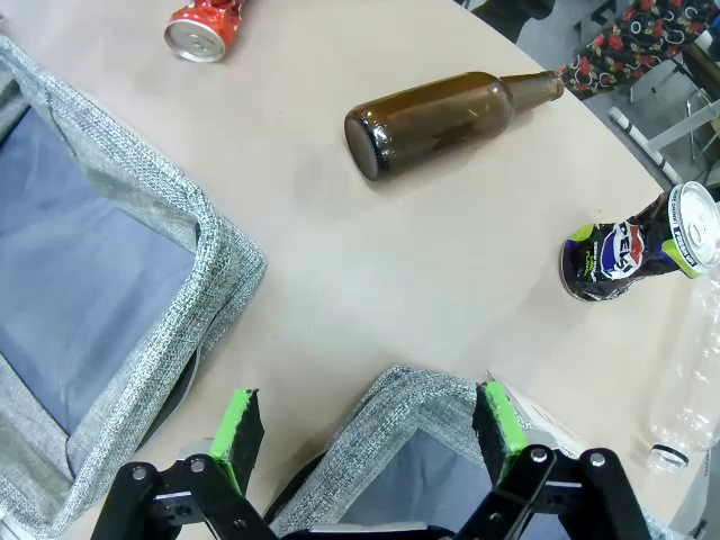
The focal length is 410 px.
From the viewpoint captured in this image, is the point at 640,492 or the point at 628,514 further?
the point at 640,492

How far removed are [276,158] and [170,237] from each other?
0.303ft

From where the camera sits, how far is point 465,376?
274 millimetres

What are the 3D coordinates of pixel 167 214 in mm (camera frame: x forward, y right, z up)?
(201, -105, 35)

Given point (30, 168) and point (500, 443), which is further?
point (30, 168)

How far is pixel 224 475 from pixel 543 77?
0.343 m

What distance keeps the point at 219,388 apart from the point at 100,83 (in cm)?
26.6

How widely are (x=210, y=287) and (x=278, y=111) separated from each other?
17.2 centimetres

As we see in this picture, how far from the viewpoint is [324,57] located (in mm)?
293

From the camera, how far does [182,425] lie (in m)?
0.238

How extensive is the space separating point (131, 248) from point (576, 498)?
0.278 meters

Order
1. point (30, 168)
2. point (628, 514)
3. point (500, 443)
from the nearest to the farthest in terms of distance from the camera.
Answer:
point (628, 514) → point (500, 443) → point (30, 168)

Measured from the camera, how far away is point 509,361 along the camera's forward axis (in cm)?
28.1

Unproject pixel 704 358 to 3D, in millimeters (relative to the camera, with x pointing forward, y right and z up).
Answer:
(320, 372, -85)

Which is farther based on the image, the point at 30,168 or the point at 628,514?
the point at 30,168

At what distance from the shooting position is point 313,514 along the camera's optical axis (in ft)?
0.616

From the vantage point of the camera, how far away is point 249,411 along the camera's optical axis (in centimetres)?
12.5

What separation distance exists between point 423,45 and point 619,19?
961 millimetres

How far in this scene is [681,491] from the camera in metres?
0.295

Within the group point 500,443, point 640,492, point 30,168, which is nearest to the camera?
point 500,443

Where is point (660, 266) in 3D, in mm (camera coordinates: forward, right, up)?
(210, 192, 9)

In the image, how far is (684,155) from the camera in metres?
1.534

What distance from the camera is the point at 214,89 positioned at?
27.5 centimetres
